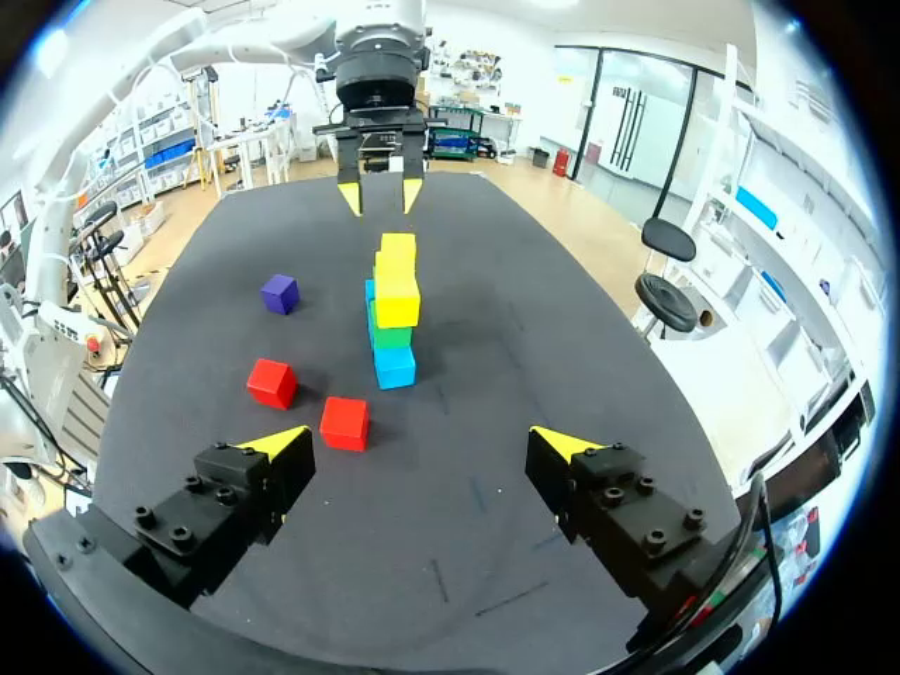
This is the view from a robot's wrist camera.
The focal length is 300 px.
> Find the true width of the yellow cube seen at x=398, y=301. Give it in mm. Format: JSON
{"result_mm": 30}
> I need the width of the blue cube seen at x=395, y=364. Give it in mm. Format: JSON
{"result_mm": 33}
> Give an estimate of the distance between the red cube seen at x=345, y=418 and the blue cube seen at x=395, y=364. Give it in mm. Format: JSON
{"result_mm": 62}
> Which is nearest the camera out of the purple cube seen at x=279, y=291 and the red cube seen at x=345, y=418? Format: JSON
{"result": "red cube"}
